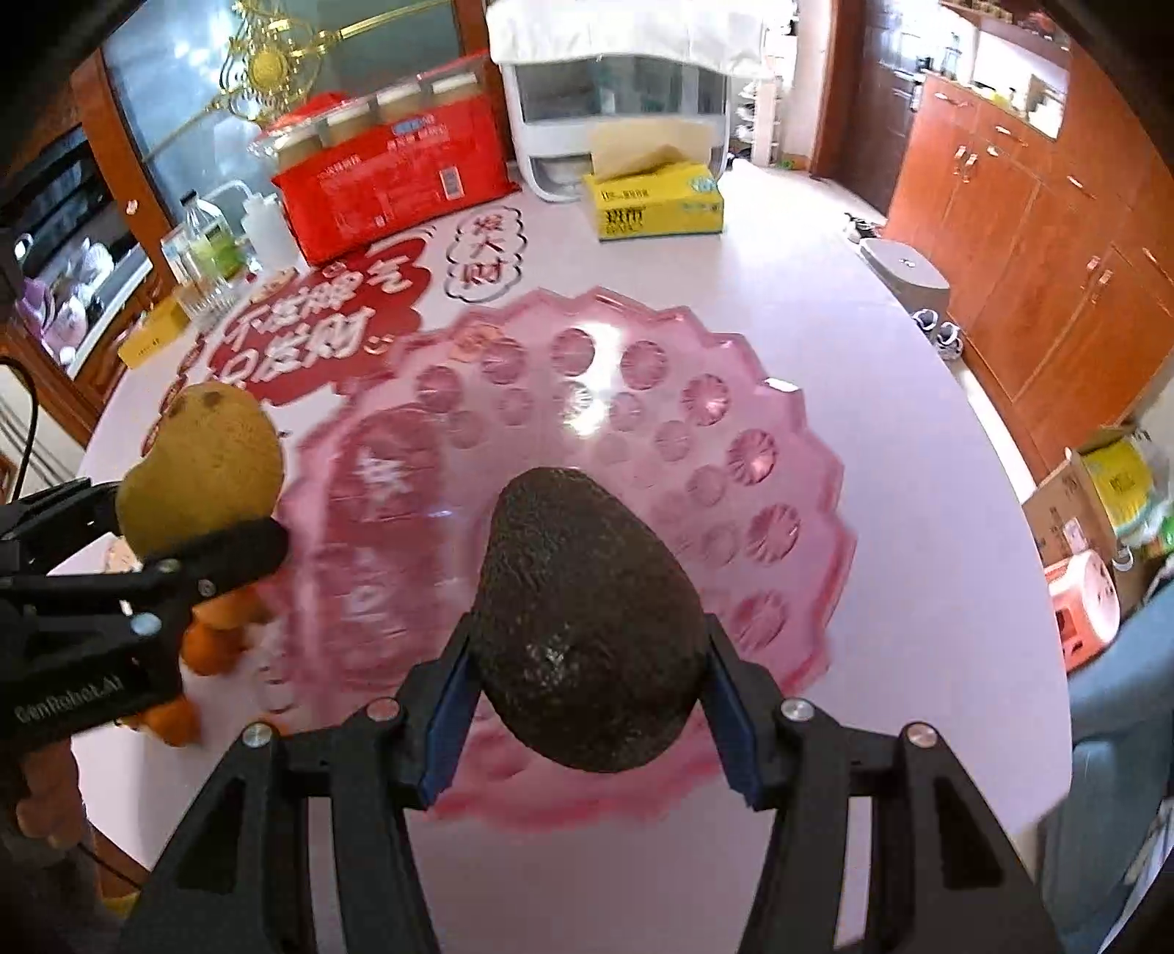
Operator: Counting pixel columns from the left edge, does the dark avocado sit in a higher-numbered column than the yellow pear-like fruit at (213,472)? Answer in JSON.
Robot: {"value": "yes"}
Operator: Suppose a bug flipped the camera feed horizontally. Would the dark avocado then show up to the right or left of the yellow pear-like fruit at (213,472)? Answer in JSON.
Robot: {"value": "left"}
